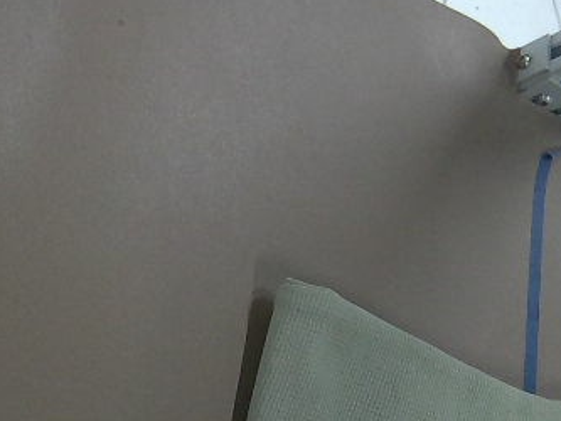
Which one is deeper in the image, point (149, 93) or point (487, 140)? point (487, 140)
How far away from the viewer does point (100, 330) sit? roughly 30.3 cm
Which is at less depth: point (448, 88) or point (265, 337)? point (265, 337)
What distance separates point (80, 288) from the camera? roughly 30.3 cm
I'd like the distance from the camera to point (509, 181). roughly 48.1 cm
How far is point (80, 288) located from point (448, 88)? roughly 26.1 cm
